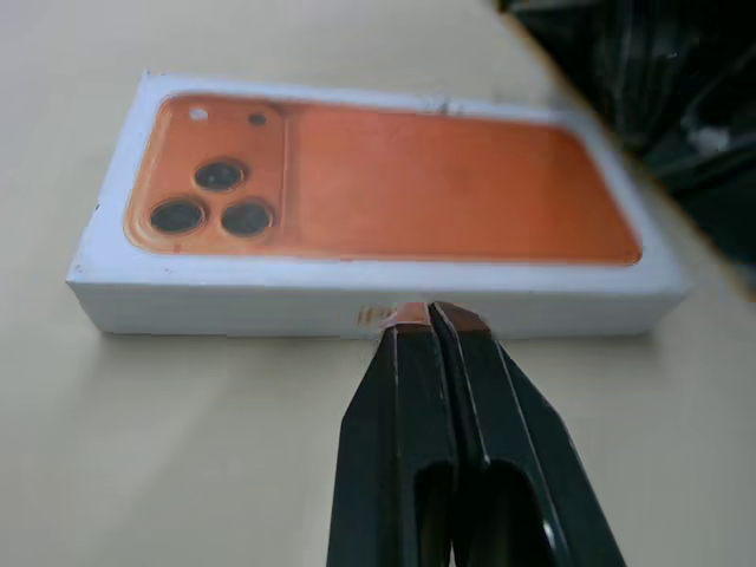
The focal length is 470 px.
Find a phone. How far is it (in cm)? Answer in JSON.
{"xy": [242, 176], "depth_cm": 12.7}
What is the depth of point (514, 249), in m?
0.126
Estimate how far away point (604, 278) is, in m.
0.127
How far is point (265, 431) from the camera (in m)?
0.111
